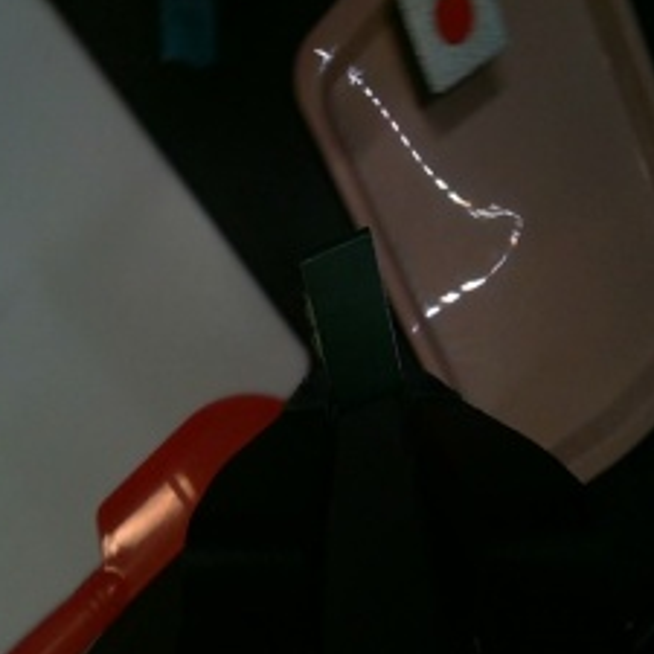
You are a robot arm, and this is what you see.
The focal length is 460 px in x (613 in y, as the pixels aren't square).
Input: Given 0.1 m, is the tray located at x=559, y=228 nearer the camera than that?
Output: nope
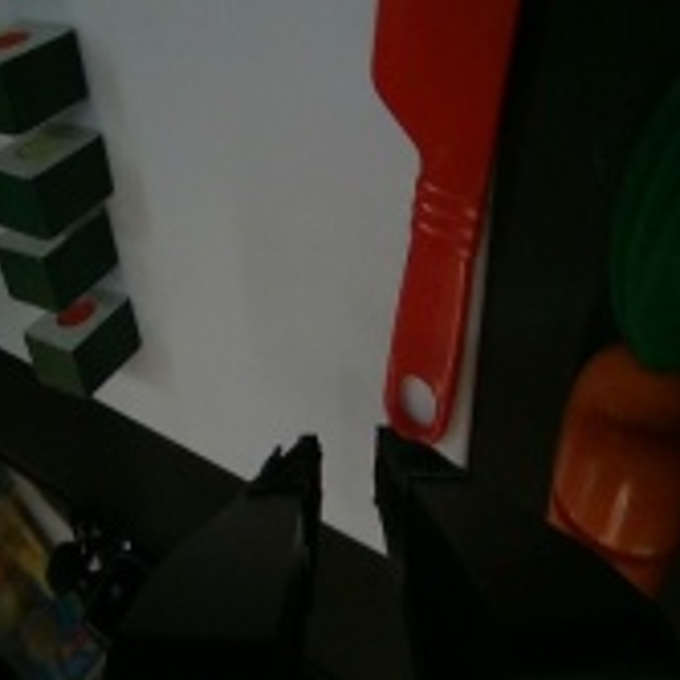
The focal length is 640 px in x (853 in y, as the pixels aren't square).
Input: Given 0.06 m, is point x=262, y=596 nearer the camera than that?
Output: nope
